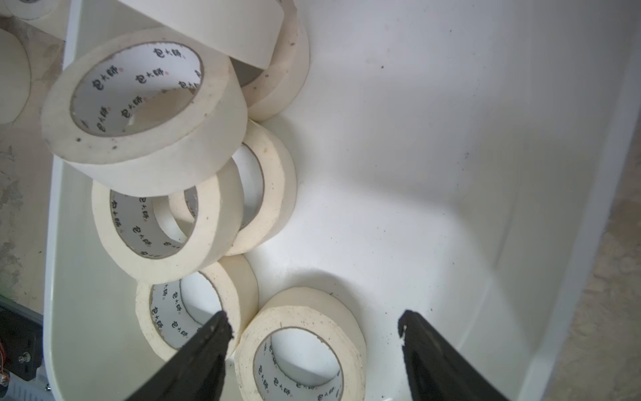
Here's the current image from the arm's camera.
Sweeping a ruler's edge bottom-to-top across the picture, which object does it meet first, the topmost roll near <237, 27> or the art tape roll near <154, 162>?
Answer: the art tape roll
If the photo were mistakenly rotated 180 degrees and then flipped top-to-bottom, which side of centre would the art tape roll near <154, 162> be on, left or right?
Answer: right
